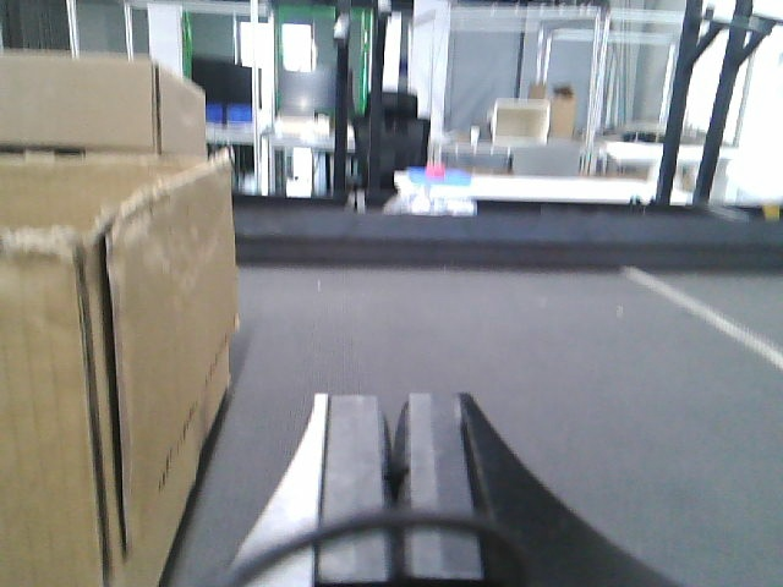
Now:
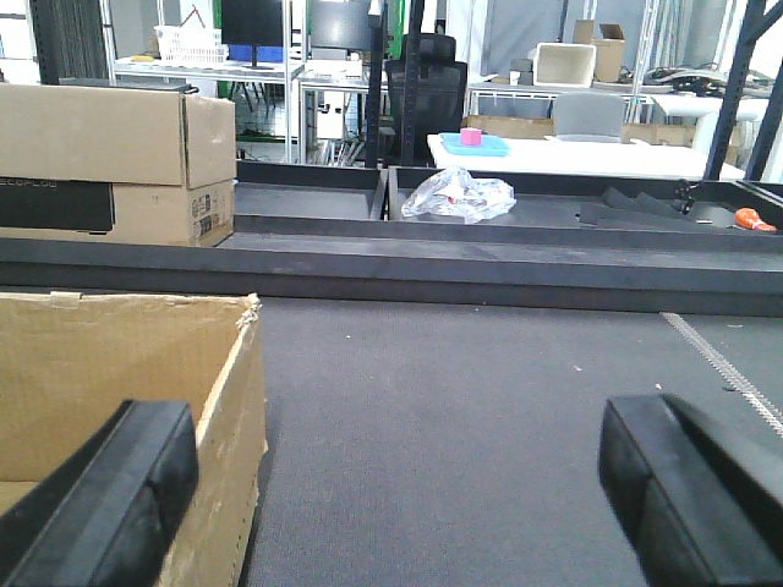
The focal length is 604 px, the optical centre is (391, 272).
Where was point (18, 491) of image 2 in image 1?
out of view
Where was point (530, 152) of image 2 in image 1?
[492, 184]
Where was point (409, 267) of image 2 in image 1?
[377, 227]
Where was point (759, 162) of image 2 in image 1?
[705, 181]
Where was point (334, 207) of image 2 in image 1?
hidden
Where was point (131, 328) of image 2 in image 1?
[104, 193]
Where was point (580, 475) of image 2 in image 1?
[548, 363]
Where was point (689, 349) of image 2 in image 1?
[648, 289]
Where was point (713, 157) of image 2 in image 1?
[663, 178]
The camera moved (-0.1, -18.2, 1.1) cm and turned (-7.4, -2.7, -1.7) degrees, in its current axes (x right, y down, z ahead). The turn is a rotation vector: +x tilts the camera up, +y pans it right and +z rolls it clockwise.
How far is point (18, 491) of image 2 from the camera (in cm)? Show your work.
Same point in image 1: out of view, so can't triangulate
Depth ≈ 51.6 cm
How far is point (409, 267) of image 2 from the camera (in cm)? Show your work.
Same point in image 1: (377, 227)
Lens distortion: small
Corrected for the turn = (377, 227) rotated by (7.4, 2.7, 1.7) degrees = (408, 147)
Parallax in y = 147 − 267 = -120 px
Pixels from centre = 147 − 272 = -125 px
Depth = (focal length × move down − pixels from centre × move ahead) ÷ parallax = (604 × (-18.2) − (-125) × 1.1) ÷ (-120) = (-10992.8 − (-137.5)) ÷ (-120) = -10855.3 ÷ (-120) = 90.5 cm
